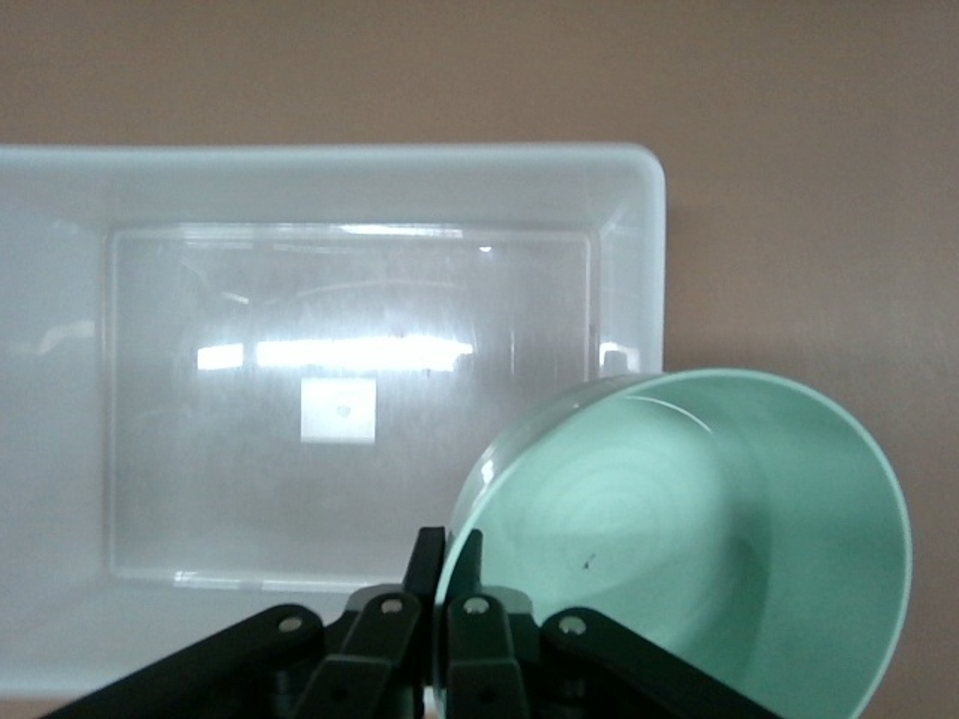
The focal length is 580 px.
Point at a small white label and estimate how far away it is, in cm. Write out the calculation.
Pixel: (337, 408)
Endpoints: (301, 410), (375, 410)
Apparent size = 375 - 301 = 74 px
True size: about 4.4 cm
Distance from the camera = focal length * true size / apparent size = 580 * 4.4 / 74 = 34.5 cm
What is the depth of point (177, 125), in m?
0.344
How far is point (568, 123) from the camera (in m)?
0.337
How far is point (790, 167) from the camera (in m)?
0.334
